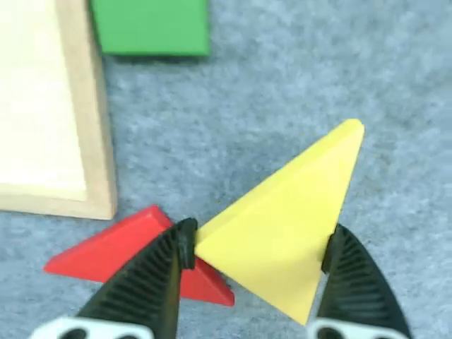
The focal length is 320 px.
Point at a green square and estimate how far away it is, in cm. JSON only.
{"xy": [134, 27], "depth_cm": 9.9}
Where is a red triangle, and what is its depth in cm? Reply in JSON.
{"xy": [94, 259], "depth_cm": 14.7}
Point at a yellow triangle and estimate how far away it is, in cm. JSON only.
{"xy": [267, 240], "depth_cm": 11.3}
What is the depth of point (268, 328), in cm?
17.8
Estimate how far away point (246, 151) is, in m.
0.13
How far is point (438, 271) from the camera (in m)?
0.16
